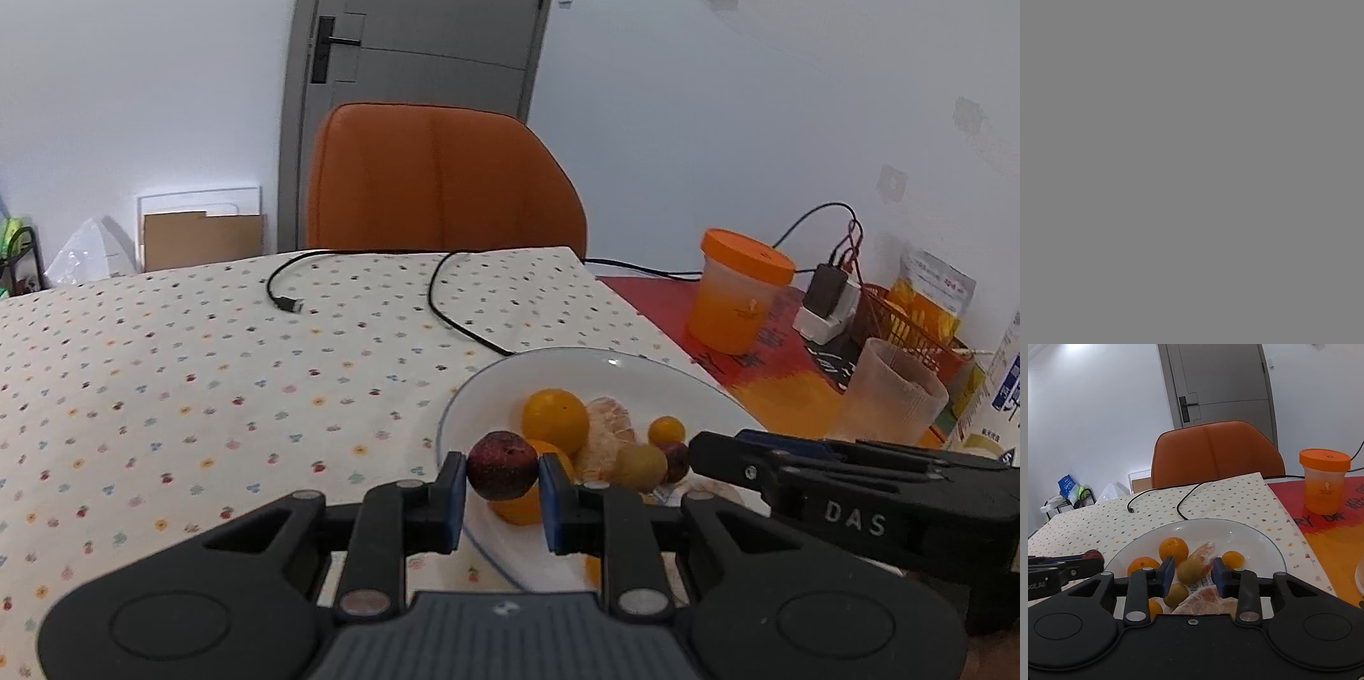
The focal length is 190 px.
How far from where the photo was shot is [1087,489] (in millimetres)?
1775

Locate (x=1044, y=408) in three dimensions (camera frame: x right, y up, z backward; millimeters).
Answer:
(-1659, 1144, -1393)

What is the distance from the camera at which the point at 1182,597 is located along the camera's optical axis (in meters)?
0.185

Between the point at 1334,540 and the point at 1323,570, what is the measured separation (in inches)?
2.80

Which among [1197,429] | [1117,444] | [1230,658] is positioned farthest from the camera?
[1117,444]

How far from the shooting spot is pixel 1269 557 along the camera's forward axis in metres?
0.199

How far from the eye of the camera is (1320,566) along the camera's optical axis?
0.198 metres

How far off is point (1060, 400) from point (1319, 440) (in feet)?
7.533

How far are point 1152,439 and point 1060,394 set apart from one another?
1198mm

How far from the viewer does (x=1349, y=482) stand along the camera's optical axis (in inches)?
15.36

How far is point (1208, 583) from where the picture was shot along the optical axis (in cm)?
21.6

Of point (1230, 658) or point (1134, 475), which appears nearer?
point (1230, 658)

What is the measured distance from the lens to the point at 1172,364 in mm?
1282

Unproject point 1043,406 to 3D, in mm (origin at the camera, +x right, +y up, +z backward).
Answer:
(-1666, 1169, -1380)

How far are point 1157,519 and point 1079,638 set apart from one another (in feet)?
1.157

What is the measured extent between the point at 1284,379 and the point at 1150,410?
1.128 m

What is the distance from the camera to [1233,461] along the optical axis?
2.213ft

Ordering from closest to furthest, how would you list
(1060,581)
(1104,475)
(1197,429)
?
1. (1060,581)
2. (1197,429)
3. (1104,475)

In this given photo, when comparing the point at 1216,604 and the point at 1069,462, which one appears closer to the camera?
the point at 1216,604

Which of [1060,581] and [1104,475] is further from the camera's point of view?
[1104,475]

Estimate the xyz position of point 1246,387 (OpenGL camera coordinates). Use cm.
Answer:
(43.3, 106.1, -136.1)

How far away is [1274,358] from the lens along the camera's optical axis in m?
1.052

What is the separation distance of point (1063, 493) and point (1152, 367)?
146.2 cm
